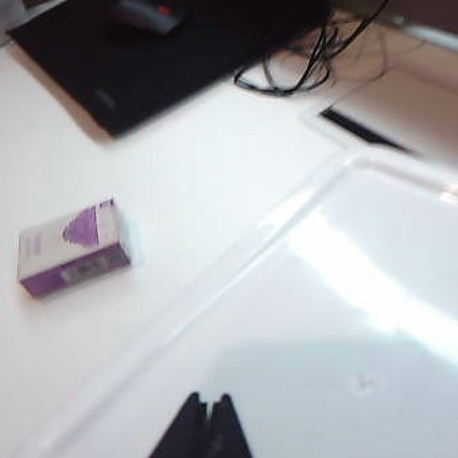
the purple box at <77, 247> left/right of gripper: left
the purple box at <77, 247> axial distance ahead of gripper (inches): 11.2
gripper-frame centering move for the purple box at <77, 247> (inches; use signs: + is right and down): (-5.3, 7.4)
